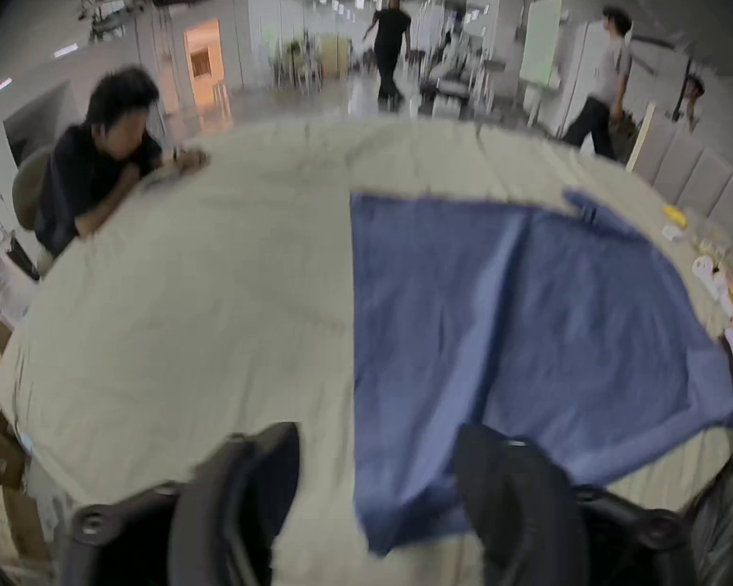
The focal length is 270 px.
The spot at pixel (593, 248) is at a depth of 33 cm.
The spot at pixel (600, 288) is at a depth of 28 cm.
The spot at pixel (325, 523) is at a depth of 15 cm.
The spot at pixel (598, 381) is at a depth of 20 cm.
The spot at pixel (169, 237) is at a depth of 36 cm.
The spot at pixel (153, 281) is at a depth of 30 cm.
